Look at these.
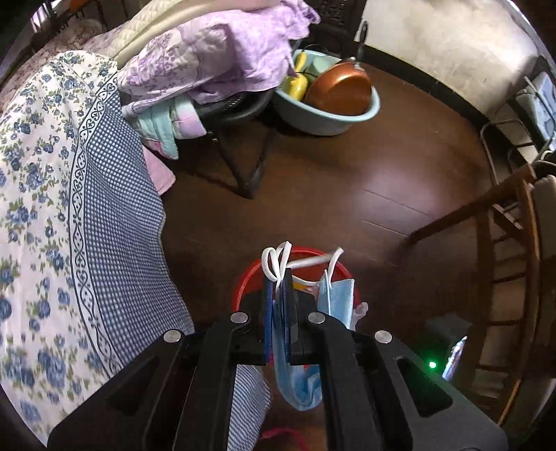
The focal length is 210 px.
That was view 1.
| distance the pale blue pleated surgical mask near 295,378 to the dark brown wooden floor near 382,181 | 0.670 m |
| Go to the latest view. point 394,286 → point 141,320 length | 0.590 m |
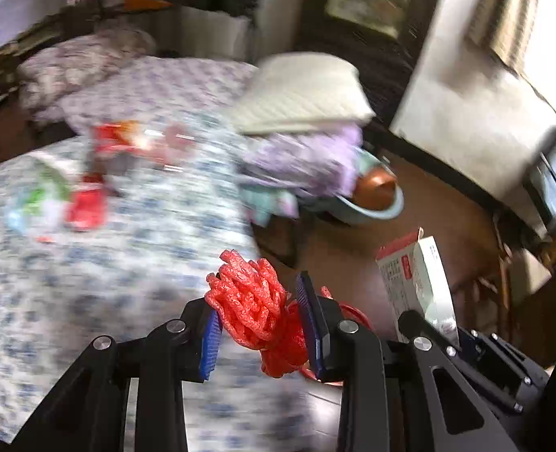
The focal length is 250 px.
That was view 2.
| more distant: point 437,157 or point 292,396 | point 437,157 |
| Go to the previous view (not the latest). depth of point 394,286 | 0.522 m |
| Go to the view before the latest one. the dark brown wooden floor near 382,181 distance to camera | 0.632 m |
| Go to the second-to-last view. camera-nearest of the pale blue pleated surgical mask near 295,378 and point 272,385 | the pale blue pleated surgical mask near 295,378 |
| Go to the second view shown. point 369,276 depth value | 0.862 m |
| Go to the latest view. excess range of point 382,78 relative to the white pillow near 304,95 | 0.415 m |
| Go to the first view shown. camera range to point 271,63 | 0.219 m |
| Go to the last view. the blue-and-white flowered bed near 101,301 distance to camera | 0.189 m |
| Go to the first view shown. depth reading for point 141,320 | 0.196 m |
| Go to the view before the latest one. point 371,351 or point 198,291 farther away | point 198,291 |
